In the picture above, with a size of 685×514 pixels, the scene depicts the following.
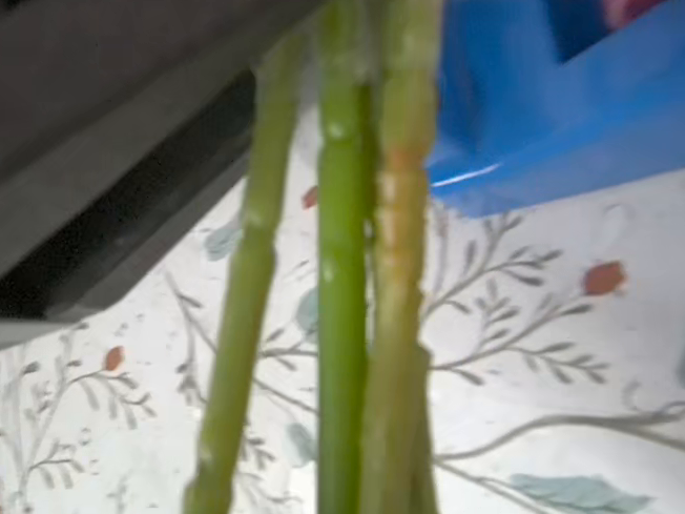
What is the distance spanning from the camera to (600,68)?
13.4cm

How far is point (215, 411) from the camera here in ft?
0.279

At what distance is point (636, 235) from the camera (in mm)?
165

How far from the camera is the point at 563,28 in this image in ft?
0.473

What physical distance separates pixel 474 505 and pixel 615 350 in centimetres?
4.8

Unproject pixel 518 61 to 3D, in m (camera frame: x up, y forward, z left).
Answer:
(0.037, 0.147, -0.035)

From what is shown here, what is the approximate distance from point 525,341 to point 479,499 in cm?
3.8

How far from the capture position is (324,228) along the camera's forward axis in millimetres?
87

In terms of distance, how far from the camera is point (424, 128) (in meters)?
0.082

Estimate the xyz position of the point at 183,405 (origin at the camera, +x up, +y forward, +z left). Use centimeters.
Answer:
(-4.6, 23.4, 5.5)

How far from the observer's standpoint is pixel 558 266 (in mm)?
174

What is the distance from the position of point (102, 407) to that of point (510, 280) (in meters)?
0.157

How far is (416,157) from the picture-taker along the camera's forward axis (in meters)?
0.082

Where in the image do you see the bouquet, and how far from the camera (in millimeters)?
(338, 363), 84 millimeters
